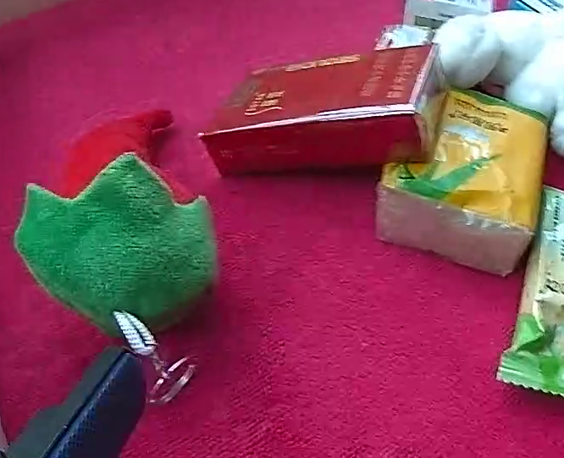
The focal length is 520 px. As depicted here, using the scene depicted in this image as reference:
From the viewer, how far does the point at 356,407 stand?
0.14m

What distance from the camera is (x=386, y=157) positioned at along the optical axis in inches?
6.73

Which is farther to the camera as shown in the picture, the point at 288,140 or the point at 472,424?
the point at 288,140

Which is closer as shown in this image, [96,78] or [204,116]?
[204,116]

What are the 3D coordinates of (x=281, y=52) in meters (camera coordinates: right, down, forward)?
(-0.002, -0.097, 0.276)

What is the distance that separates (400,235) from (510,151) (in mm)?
50

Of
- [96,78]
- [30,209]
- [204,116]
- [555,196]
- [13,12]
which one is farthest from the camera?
[13,12]

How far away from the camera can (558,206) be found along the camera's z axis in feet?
0.57

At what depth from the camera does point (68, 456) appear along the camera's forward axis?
7.9 cm

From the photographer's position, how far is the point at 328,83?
0.18 m

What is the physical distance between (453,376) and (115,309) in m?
0.10

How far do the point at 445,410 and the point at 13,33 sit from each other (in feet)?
1.17

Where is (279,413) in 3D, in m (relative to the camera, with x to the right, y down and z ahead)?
(-0.002, 0.051, 0.139)

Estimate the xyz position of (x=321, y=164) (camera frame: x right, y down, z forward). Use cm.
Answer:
(1.4, -2.3, 18.6)

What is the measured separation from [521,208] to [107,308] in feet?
0.41

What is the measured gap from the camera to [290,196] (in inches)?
7.77

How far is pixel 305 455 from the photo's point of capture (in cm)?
13.0

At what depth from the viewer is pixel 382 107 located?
0.16 metres

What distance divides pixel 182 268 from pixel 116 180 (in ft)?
0.09

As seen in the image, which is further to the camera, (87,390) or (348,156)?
(348,156)

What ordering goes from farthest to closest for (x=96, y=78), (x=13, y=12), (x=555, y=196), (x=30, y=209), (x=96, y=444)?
(x=13, y=12)
(x=96, y=78)
(x=555, y=196)
(x=30, y=209)
(x=96, y=444)

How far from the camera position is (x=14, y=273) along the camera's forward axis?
0.17 meters

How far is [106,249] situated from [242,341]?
0.05 meters
